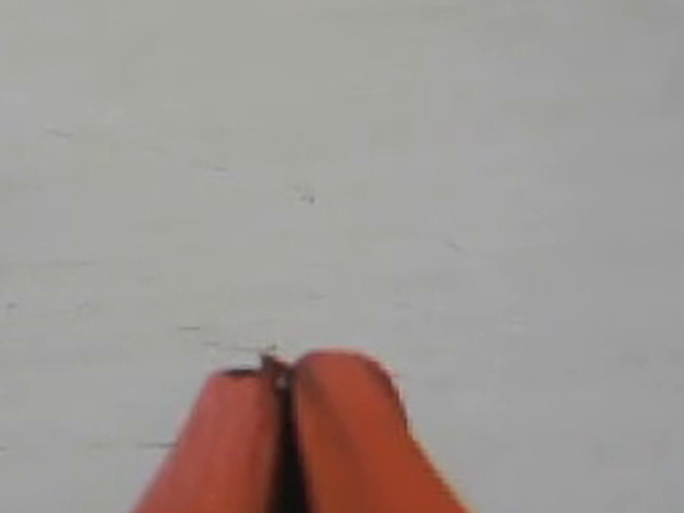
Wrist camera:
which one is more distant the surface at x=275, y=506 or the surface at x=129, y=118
The surface at x=129, y=118.

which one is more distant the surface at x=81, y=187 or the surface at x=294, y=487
The surface at x=81, y=187.

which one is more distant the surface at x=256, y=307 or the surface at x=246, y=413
The surface at x=256, y=307.

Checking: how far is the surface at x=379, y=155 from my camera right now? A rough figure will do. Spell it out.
Forty-four centimetres.

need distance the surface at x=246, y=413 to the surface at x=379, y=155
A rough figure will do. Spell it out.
Thirty-four centimetres.

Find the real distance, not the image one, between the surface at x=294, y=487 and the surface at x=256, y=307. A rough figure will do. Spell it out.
Twenty-eight centimetres.

